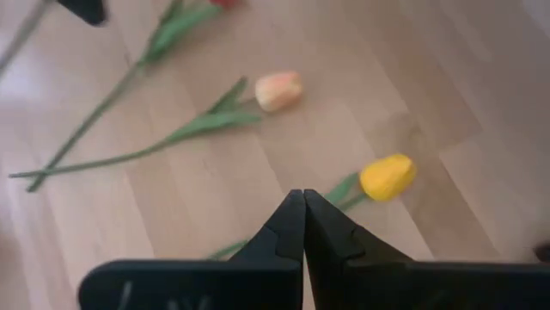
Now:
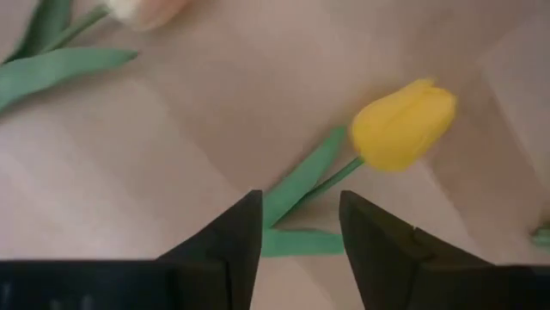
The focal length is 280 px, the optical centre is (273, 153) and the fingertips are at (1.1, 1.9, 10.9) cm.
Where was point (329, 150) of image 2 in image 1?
[344, 187]
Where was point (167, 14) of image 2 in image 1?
[281, 105]
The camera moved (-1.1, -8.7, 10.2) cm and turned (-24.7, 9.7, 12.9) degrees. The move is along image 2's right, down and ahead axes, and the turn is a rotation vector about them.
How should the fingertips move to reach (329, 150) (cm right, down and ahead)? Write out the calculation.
In image 1: (344, 187)
Lens distortion: small
With the camera's turn undone = (344, 187) rotated by (24.7, -9.7, -12.9) degrees = (289, 53)
Disparity in y = 53 - 150 = -97 px
Pixels from centre = 53 - 153 = -100 px
Depth = (focal length * move down - pixels from centre * move ahead) / disparity = (280 * (-8.7) - (-100) * 10.2) / (-97) = (-2436 - (-1020)) / (-97) = -1416 / (-97) = 14.6 cm
Right of the camera = (x - centre x) * depth / focal length = (329 - 273) * 14.6 / 280 = 2.9 cm
Down from the camera = (y - centre y) * depth / focal length = (150 - 153) * 14.6 / 280 = -0.2 cm
Offset = (right, down, depth) - fingertips = (2.9, -0.2, 14.6) - (1.1, 1.9, 10.9) = (1.8, -2.1, 3.7) cm
Between the fingers? no
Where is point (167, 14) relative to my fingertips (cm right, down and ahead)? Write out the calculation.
In image 1: (281, 105)
Lens distortion: too large to triangulate
Depth ~ 11.9 cm
Right of the camera = (x - centre x) * depth / focal length = (167 - 273) * 11.9 / 280 = -4.5 cm
Down from the camera = (y - centre y) * depth / focal length = (14 - 153) * 11.9 / 280 = -5.9 cm
Offset = (right, down, depth) - fingertips = (-4.5, -5.9, 11.9) - (1.1, 1.9, 10.9) = (-5.6, -7.8, 1.0) cm
Between the fingers? no
